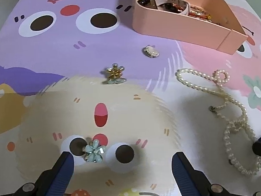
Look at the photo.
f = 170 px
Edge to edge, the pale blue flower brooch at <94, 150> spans 0.019 m.
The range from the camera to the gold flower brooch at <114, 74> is 0.172 m.
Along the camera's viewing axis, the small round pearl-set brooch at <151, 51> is 0.199 m out.
